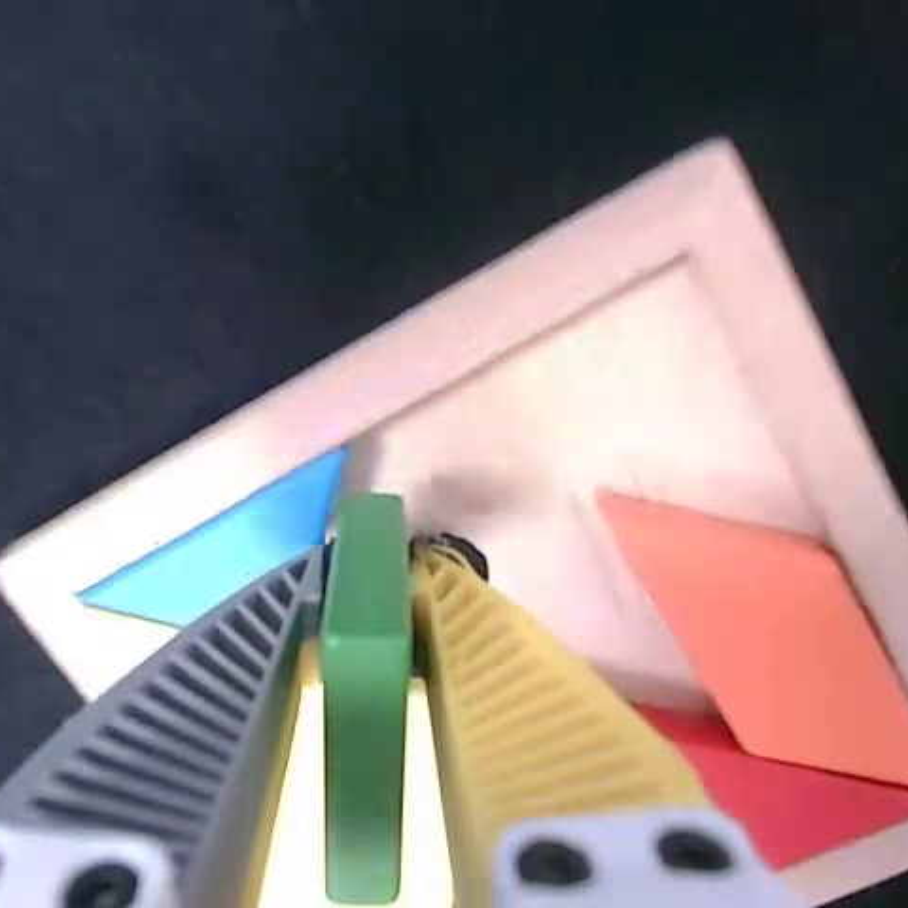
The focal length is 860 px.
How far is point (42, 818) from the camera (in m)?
0.078
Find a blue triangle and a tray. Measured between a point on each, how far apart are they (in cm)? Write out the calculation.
Blue triangle: pixel (216, 553), depth ≈ 12.4 cm
Tray: pixel (515, 305), depth ≈ 11.2 cm
Offset across the image ≈ 5.3 cm
Depth offset = 12.4 - 11.2 = 1.2 cm
Straight-line distance = sqrt(offset across the image^2 + depth offset^2) = sqrt(5.3^2 + 1.2^2) = 5.4 cm
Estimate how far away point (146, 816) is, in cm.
7.8
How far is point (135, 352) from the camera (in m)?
0.119
